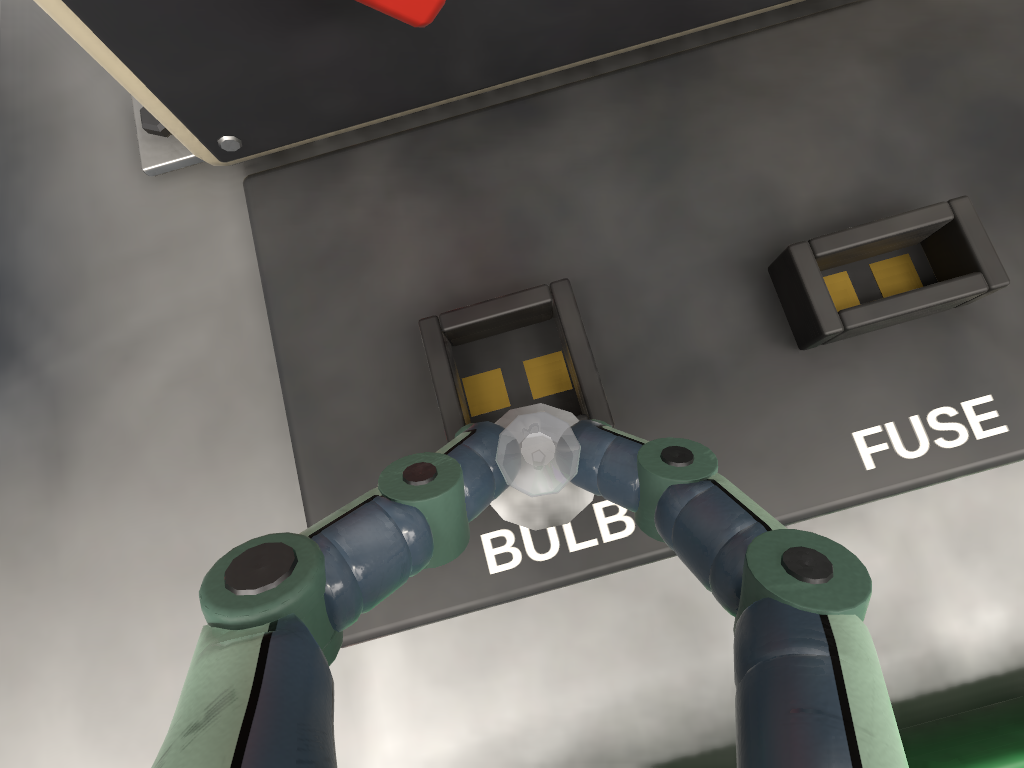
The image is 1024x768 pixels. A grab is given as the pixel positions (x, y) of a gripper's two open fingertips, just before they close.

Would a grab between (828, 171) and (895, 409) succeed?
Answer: Yes

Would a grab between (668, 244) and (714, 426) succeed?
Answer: No

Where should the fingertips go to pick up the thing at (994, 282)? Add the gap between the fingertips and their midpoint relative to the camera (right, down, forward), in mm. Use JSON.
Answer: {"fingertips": [[834, 197], [910, 371]], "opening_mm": 47, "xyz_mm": [87, -25, 138]}

